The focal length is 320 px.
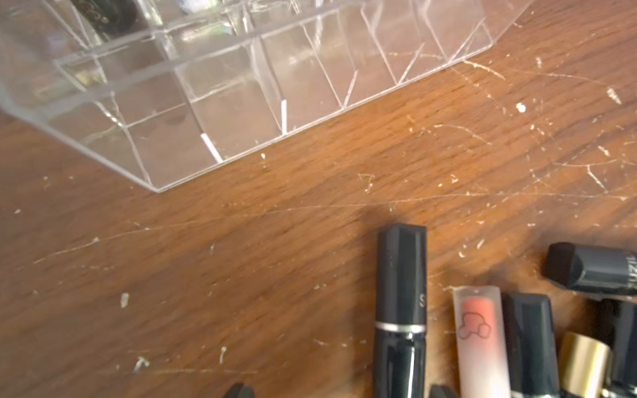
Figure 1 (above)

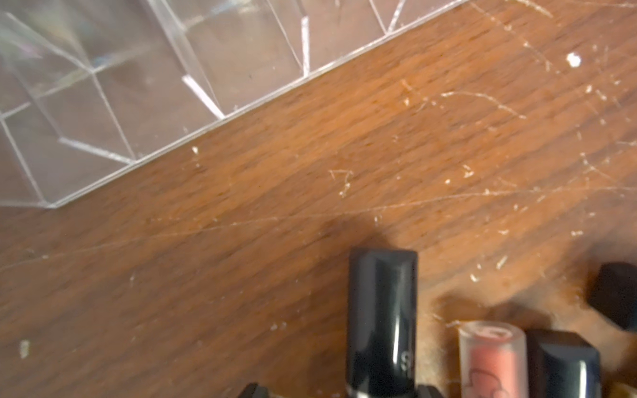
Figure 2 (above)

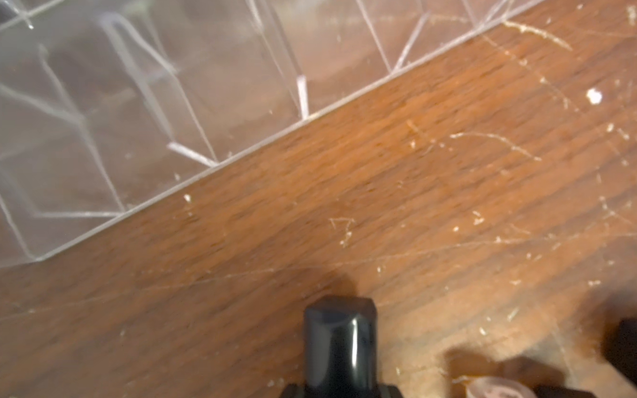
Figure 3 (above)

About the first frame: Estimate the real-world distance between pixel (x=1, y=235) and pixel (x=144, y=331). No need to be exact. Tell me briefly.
About 65 millimetres.
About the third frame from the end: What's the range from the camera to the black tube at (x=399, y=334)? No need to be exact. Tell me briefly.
Looks like 119 millimetres.
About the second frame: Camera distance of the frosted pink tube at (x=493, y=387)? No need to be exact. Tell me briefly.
Around 87 millimetres.
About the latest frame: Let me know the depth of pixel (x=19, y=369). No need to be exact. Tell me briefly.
Roughly 98 millimetres from the viewpoint.
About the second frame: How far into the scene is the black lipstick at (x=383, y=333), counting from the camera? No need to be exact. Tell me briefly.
Close to 85 millimetres.
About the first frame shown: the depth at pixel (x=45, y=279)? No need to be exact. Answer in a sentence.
I'd say 130 millimetres.
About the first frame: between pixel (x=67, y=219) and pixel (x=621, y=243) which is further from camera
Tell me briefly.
Pixel (x=621, y=243), I'd say.
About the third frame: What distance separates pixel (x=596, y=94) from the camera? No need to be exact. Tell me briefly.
Around 100 millimetres.
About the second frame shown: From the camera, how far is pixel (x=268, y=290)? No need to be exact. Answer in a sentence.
That's 104 millimetres.
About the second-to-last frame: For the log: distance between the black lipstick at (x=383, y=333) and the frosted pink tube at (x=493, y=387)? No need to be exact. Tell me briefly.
36 millimetres or so.
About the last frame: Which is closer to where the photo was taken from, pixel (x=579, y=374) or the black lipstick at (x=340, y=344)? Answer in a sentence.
That's the black lipstick at (x=340, y=344).
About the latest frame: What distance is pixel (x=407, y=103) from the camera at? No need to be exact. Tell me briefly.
About 100 millimetres from the camera.
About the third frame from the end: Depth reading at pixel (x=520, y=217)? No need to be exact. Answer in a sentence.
It's roughly 152 millimetres from the lens.
